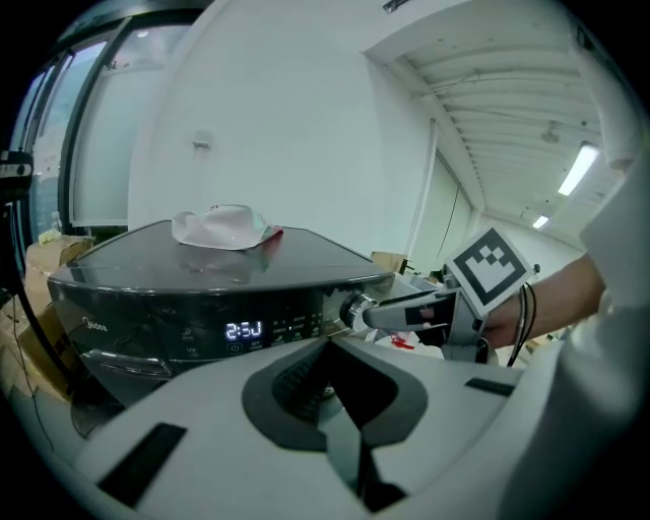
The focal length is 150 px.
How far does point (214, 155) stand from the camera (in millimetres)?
586

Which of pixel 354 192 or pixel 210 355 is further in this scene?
pixel 354 192

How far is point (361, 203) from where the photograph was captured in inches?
44.06

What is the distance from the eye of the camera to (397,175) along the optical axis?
47.56 inches

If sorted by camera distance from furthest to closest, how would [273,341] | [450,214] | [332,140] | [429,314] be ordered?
1. [450,214]
2. [332,140]
3. [273,341]
4. [429,314]

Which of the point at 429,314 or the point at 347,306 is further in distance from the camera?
the point at 347,306

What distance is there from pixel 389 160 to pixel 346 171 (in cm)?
48.6

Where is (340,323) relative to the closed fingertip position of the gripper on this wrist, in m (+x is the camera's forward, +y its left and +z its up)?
(0.130, -0.018, -0.048)

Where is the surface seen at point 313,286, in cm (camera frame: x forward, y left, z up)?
(18.9, 1.5, -3.1)

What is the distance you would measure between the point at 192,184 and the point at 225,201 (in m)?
0.204

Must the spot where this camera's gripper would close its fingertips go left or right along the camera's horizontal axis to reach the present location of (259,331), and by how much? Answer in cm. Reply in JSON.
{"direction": "left", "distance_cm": 8.7}

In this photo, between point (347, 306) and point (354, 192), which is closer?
point (347, 306)

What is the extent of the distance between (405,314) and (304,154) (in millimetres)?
979

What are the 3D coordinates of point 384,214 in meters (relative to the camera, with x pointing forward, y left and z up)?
(1.286, -0.534, 0.428)

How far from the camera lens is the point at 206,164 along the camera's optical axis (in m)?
0.582

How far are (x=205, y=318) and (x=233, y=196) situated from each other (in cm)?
80.1

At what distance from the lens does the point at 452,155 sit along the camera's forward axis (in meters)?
1.644

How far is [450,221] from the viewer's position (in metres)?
2.388

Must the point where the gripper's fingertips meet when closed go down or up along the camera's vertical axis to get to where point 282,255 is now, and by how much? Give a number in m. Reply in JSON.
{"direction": "up", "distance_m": 0.066}

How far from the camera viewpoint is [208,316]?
0.430 feet

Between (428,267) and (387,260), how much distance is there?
4.931ft

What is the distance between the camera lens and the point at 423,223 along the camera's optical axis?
1.861 m

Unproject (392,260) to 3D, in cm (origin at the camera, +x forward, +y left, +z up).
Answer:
(153.9, -71.7, 1.7)

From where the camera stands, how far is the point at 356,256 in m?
0.371

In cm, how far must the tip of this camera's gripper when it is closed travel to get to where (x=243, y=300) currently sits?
10.1

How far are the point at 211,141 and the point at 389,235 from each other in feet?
5.024

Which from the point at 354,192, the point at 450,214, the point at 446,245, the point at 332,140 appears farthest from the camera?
the point at 446,245
